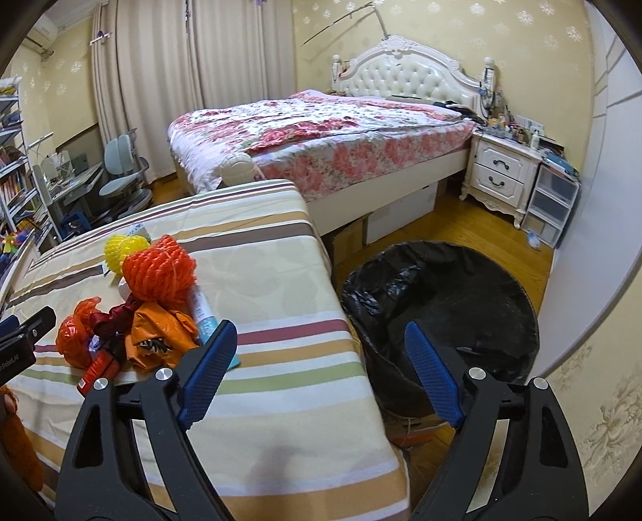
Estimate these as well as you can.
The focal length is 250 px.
distance from camera to the white nightstand near (501, 176)	1.278 m.
range to the black bag near (441, 304)	0.376 m.
the floral cover near (321, 132) minus point (327, 462) depth	0.641 m.
point (470, 156) depth value	1.408 m.
